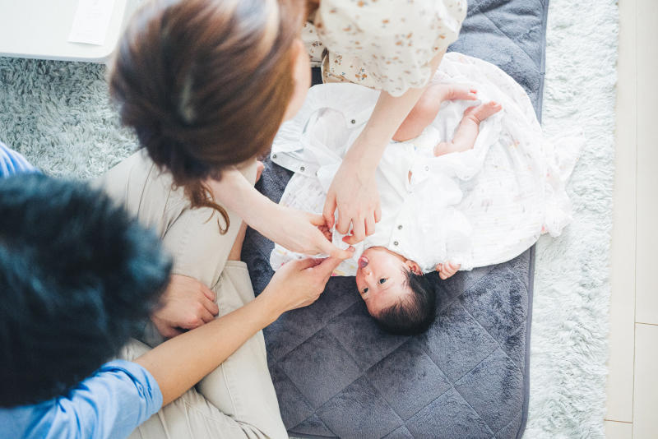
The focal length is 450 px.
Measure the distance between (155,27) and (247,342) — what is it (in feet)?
2.34

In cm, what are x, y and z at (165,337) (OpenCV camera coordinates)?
(-39, 28, 106)

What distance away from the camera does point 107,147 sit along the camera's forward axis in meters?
1.39

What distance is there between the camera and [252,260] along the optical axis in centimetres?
125

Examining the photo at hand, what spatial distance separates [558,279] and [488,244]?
0.81ft

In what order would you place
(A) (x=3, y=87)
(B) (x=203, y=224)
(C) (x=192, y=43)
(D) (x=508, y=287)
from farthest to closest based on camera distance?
(A) (x=3, y=87) > (D) (x=508, y=287) > (B) (x=203, y=224) > (C) (x=192, y=43)

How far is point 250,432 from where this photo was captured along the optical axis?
0.92 m

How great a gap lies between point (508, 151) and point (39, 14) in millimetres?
1283

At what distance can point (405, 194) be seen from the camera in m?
1.14

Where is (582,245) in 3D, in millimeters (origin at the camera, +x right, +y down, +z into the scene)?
(712, 73, 1254)

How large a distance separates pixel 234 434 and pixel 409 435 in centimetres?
45

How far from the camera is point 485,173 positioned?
3.99 ft

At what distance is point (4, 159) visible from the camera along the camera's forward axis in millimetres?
757

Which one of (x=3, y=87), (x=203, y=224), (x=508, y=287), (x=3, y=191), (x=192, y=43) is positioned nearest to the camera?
(x=3, y=191)

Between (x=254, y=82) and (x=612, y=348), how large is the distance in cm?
124

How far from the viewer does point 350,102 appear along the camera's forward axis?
1210mm

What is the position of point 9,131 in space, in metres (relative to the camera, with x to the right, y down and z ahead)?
(-1.01, -0.28, 1.41)

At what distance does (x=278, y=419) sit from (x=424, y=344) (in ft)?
1.36

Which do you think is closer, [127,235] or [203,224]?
[127,235]

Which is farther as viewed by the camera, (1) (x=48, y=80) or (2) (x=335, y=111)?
(1) (x=48, y=80)

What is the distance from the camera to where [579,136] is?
1.28m

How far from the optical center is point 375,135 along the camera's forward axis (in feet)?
3.04

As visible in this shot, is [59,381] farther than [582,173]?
No
